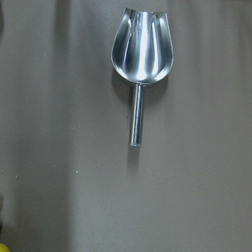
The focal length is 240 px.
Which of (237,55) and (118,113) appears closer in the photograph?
(118,113)

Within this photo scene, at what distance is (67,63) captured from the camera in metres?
0.405

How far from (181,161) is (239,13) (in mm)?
281

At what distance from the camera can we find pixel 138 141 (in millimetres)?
351

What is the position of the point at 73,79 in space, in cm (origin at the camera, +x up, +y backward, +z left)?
(7.8, -40.4, 8.8)

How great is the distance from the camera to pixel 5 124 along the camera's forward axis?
1.271 feet

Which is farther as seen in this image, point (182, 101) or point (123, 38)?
point (182, 101)

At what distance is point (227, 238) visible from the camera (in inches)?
15.95

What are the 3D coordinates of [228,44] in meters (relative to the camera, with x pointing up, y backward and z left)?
(0.141, -0.432, -0.178)

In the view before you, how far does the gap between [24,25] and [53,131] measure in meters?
0.188

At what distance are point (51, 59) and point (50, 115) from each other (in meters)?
0.095

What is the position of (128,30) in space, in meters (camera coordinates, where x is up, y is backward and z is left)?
(0.155, -0.395, -0.005)

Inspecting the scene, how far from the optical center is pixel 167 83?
0.417 meters

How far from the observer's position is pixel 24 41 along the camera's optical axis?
1.317 feet

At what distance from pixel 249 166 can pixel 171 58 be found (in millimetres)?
223

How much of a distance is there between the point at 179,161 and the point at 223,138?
8.5cm

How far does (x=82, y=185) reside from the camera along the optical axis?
1.282ft

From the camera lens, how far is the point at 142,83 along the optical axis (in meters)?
0.363

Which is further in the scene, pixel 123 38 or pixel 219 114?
pixel 219 114

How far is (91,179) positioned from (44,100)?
15.3 cm

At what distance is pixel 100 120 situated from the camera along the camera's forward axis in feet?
1.319
